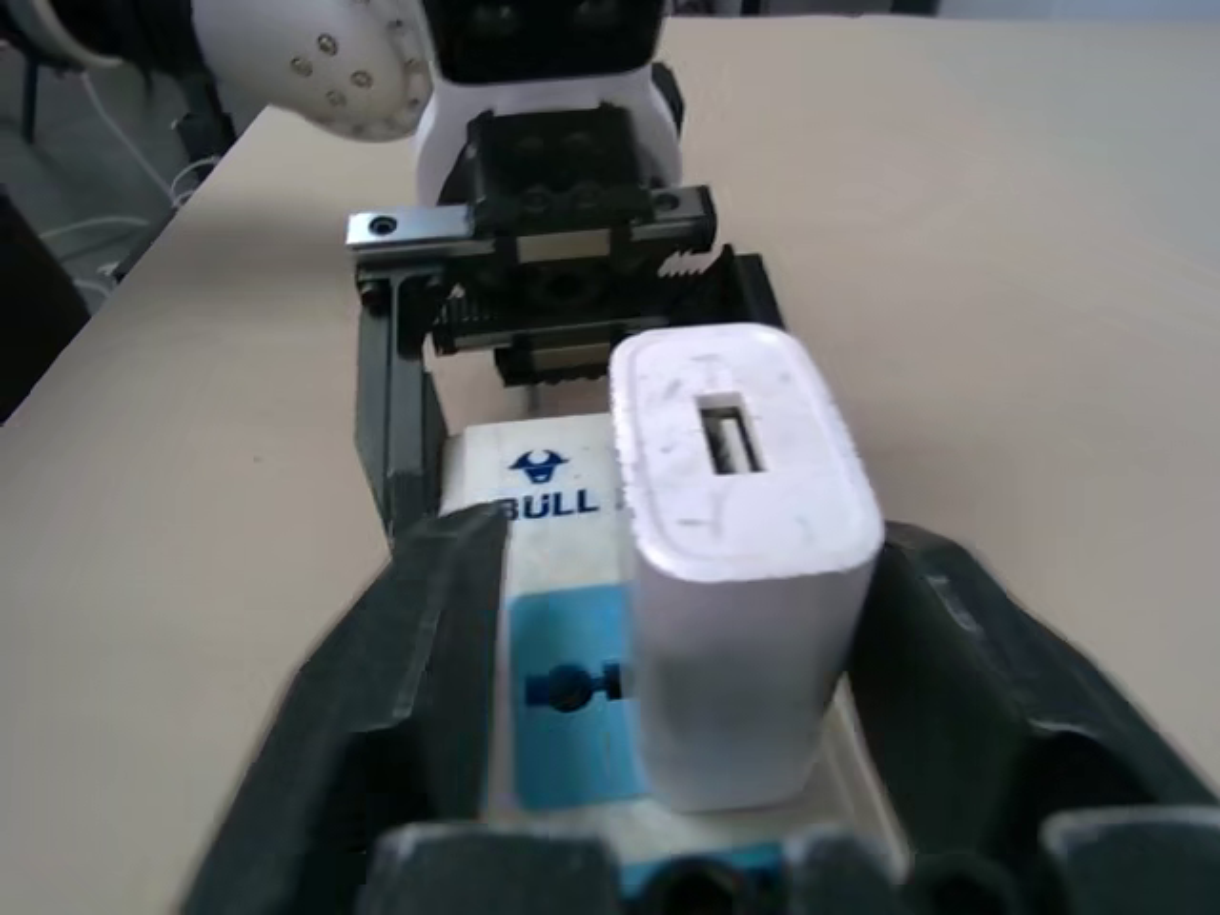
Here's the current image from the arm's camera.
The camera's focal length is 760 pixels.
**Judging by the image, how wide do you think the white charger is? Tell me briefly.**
2.5 centimeters or so.

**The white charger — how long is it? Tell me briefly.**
Roughly 6.1 centimeters.

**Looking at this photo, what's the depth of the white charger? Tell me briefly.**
Looks like 7.9 centimeters.

